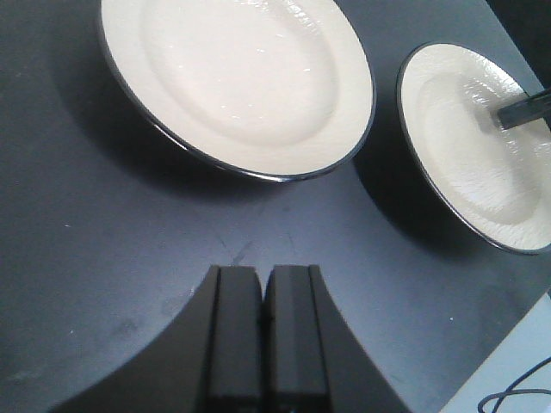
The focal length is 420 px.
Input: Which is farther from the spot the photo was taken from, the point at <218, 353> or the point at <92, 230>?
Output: The point at <92, 230>.
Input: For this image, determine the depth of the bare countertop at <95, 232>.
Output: That's 259 mm.
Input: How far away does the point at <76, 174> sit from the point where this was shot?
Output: I'd estimate 270 mm.
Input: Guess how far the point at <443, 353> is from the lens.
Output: It's about 351 mm away.
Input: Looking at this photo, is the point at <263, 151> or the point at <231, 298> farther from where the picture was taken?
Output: I'd go with the point at <263, 151>.
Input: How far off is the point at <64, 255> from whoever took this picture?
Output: I'd say 246 mm.
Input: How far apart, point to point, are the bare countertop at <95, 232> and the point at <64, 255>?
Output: About 21 mm apart.
